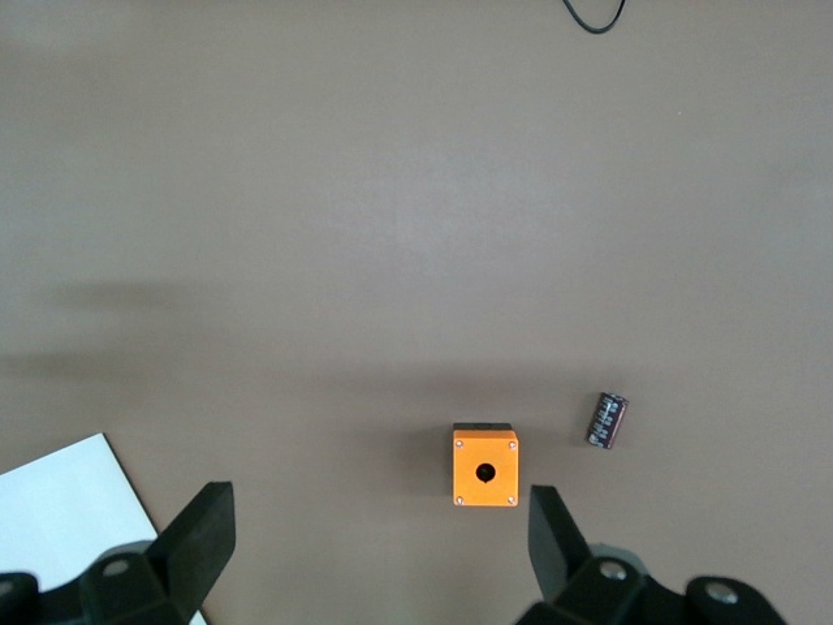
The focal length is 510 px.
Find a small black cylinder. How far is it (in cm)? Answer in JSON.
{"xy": [605, 419], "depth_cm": 59.1}
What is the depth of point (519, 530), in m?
0.630
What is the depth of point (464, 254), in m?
0.608
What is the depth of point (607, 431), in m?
0.589
